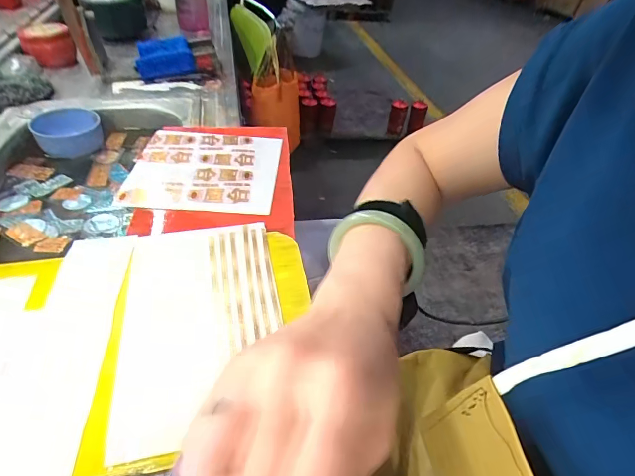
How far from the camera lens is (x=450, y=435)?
0.208 meters

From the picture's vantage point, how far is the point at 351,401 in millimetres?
134

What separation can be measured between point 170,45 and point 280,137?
42.1 cm

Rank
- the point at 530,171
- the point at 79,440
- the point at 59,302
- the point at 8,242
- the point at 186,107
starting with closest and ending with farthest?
the point at 530,171, the point at 79,440, the point at 59,302, the point at 8,242, the point at 186,107

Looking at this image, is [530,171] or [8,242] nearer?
[530,171]

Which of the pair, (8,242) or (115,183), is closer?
(8,242)

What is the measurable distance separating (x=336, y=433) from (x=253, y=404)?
3.8 cm

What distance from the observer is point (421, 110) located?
7.349ft

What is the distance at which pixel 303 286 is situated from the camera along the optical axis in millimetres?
412

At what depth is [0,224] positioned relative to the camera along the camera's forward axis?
538 millimetres

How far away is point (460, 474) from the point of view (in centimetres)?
19.7

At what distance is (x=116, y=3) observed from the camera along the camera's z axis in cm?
100.2

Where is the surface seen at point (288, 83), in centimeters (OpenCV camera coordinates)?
(-7.9, -42.3, 101.5)

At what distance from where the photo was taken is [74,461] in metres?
0.294

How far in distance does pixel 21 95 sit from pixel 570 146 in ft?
2.905

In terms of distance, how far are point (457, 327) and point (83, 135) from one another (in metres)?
1.089

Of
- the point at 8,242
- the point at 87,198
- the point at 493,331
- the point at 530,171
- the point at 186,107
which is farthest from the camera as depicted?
the point at 493,331

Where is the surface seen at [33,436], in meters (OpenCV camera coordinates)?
(-0.232, 0.162, 0.302)

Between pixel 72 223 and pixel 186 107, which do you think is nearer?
pixel 72 223

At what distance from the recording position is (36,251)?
513mm

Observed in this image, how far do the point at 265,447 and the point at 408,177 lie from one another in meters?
0.263

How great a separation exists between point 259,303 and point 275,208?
0.548 feet

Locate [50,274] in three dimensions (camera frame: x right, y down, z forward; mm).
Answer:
(-297, 40, 410)
